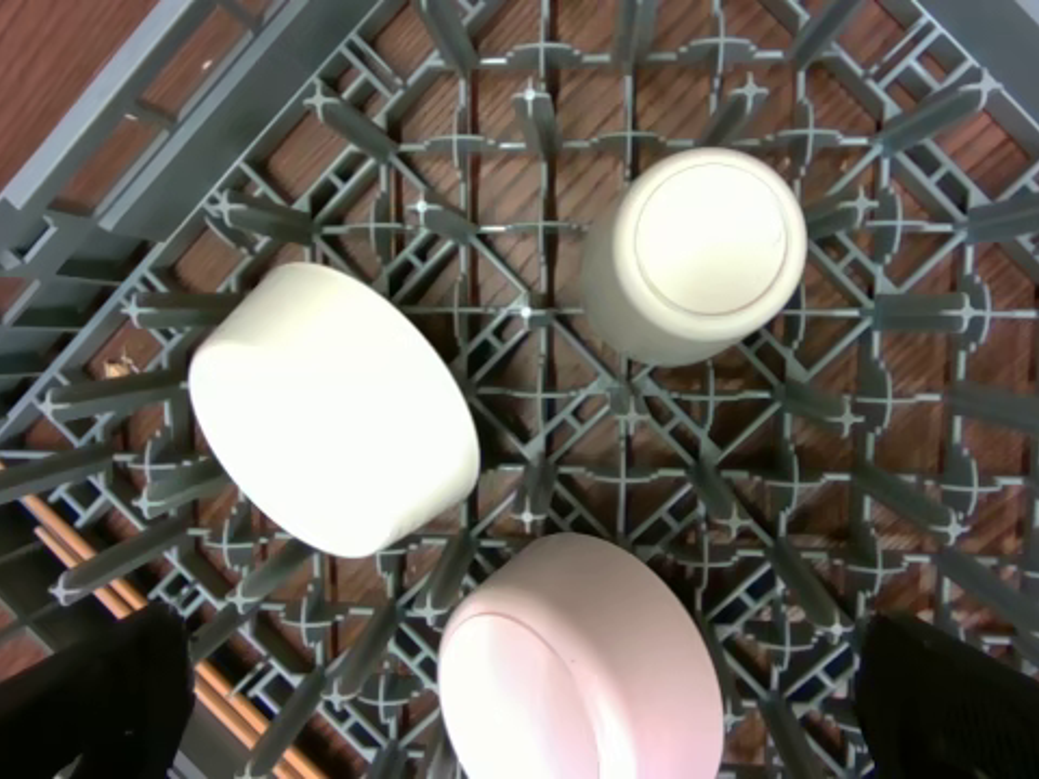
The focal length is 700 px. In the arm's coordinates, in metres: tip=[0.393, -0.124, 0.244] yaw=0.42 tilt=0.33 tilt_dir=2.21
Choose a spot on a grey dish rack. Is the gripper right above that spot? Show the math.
Grey dish rack: at (626, 461)
Spot straight below the gripper: (562, 406)
Offset right in the picture ≈ 0.031 m
Offset up in the picture ≈ -0.026 m
Picture right, in the arm's axes = (cos(yaw), sin(yaw)) = (cos(0.42), sin(0.42)) = (0.913, 0.408)
Picture up, in the arm's axes = (-sin(yaw), cos(yaw)) = (-0.408, 0.913)
Move = offset right × picture right + offset up × picture up = 0.031 × (0.913, 0.408) + (-0.026) × (-0.408, 0.913) = (0.039, -0.011) m
New position = tip + move = (0.393, -0.124) + (0.039, -0.011) = (0.432, -0.135) m
Distance to move = √(0.039² + (-0.011)²) = 0.041 m
Lined up (within 0.02 m)? 0.041 ≥ 0.02, so no
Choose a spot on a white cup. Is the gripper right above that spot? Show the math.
White cup: at (334, 414)
Spot straight below the gripper: (562, 406)
Offset right in the picture ≈ -0.073 m
Offset up in the picture ≈ 0.012 m
Picture right, in the arm's axes = (cos(yaw), sin(yaw)) = (cos(0.42), sin(0.42)) = (0.913, 0.408)
Picture up, in the arm's axes = (-sin(yaw), cos(yaw)) = (-0.408, 0.913)
Move = offset right × picture right + offset up × picture up = -0.073 × (0.913, 0.408) + 0.012 × (-0.408, 0.913) = (-0.072, -0.019) m
New position = tip + move = (0.393, -0.124) + (-0.072, -0.019) = (0.321, -0.143) m
Distance to move = √((-0.072)² + (-0.019)²) = 0.074 m
Lined up (within 0.02 m)? 0.074 ≥ 0.02, so no
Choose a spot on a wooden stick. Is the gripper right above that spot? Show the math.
Wooden stick: at (241, 710)
Spot straight below the gripper: (562, 406)
Offset right in the picture ≈ -0.159 m
Offset up in the picture ≈ -0.156 m
Picture right, in the arm's axes = (cos(yaw), sin(yaw)) = (cos(0.42), sin(0.42)) = (0.913, 0.408)
Picture up, in the arm's axes = (-sin(yaw), cos(yaw)) = (-0.408, 0.913)
Move = offset right × picture right + offset up × picture up = -0.159 × (0.913, 0.408) + (-0.156) × (-0.408, 0.913) = (-0.082, -0.207) m
New position = tip + move = (0.393, -0.124) + (-0.082, -0.207) = (0.311, -0.331) m
Distance to move = √((-0.082)² + (-0.207)²) = 0.223 m
Lined up (within 0.02 m)? 0.223 ≥ 0.02, so no
